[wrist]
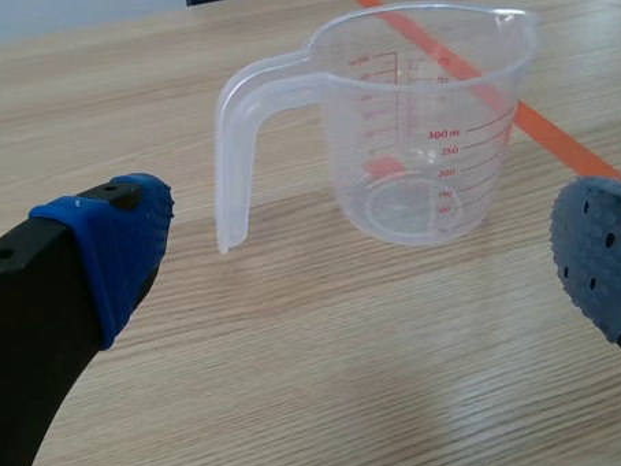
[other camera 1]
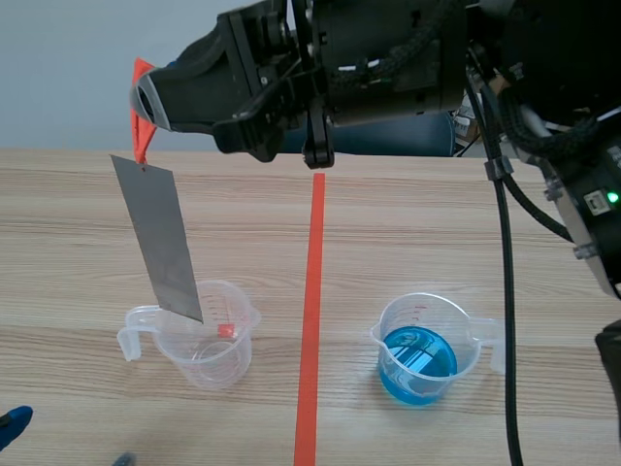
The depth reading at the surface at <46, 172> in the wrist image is 33.8 cm.
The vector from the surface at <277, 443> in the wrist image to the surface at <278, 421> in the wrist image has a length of 0.8 cm.
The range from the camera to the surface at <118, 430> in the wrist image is 19.3 cm.
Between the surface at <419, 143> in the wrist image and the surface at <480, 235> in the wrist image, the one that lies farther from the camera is the surface at <480, 235> in the wrist image.
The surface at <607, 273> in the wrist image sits 9.8 cm from the camera.
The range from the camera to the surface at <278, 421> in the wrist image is 19.0 cm.
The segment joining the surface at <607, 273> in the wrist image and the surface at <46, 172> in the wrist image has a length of 32.9 cm.
